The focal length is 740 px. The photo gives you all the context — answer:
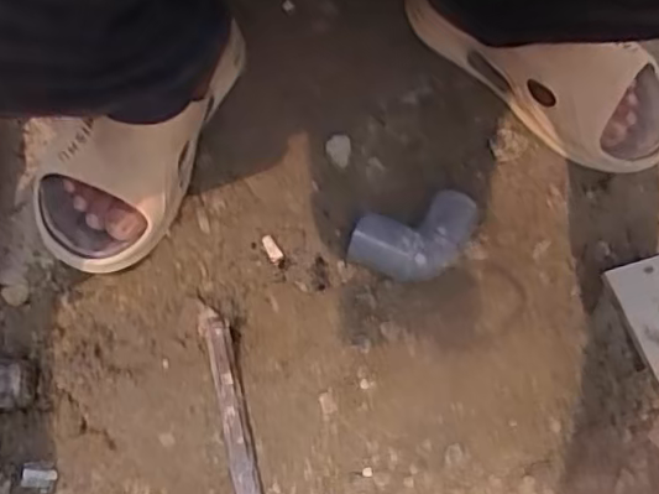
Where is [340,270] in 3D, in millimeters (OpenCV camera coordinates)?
(9, 19, 574)

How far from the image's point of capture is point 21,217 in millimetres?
595

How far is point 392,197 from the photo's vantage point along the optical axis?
60.4 centimetres

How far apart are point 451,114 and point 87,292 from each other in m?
0.339

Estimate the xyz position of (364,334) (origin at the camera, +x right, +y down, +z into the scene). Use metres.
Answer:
(0.025, 0.064, 0.532)

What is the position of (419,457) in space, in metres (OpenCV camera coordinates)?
(0.065, 0.151, 0.520)

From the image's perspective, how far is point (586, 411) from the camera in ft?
1.718

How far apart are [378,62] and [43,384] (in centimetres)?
39.4

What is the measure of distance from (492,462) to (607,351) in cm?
11.4

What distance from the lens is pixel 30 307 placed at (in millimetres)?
559

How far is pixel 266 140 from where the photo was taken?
63.3 cm

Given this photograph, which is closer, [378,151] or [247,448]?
[247,448]

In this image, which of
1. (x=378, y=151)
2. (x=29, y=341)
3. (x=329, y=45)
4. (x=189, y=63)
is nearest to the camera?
(x=189, y=63)

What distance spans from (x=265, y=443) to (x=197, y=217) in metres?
0.192

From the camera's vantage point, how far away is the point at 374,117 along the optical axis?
642mm

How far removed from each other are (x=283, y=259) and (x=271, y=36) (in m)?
0.229

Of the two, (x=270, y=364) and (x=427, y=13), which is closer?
(x=270, y=364)

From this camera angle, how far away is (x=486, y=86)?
2.141 ft

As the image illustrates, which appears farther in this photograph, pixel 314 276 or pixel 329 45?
pixel 329 45

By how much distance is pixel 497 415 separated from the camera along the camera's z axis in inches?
20.83

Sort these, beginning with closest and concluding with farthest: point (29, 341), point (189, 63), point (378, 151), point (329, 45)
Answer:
1. point (189, 63)
2. point (29, 341)
3. point (378, 151)
4. point (329, 45)

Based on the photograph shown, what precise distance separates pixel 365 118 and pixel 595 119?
18.7cm

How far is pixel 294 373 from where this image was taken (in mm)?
522
